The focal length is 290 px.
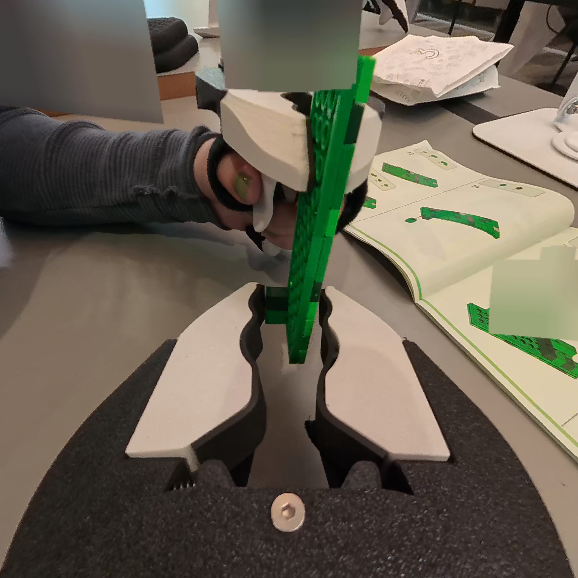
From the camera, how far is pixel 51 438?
15.4 cm

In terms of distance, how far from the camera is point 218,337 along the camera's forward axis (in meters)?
0.09

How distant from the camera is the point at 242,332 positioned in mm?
96

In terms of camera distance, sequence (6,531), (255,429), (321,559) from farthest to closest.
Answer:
(6,531) > (255,429) > (321,559)

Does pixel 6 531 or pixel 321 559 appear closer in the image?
pixel 321 559

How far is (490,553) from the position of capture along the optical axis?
1.64 inches

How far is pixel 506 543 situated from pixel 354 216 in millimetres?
132

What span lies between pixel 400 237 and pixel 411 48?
0.42m

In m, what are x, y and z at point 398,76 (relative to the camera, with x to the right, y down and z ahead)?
(0.149, -0.286, 0.420)

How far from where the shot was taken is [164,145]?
228 mm

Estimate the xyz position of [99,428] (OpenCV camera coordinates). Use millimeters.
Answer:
(-43, 32, 65)

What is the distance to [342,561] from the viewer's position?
0.134ft

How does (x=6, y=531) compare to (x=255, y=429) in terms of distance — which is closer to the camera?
(x=255, y=429)

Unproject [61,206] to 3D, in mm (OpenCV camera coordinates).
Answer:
(-190, -67, 252)

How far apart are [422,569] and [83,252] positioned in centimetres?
30.0

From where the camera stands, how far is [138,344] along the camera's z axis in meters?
0.19

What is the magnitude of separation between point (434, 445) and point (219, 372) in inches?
2.18

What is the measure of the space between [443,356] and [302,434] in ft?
0.33

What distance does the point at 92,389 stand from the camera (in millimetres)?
173

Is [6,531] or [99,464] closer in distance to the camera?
[99,464]

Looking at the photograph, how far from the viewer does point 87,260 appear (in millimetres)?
249

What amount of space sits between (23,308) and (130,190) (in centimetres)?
11.7

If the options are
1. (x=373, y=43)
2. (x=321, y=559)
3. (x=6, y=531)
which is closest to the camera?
(x=321, y=559)
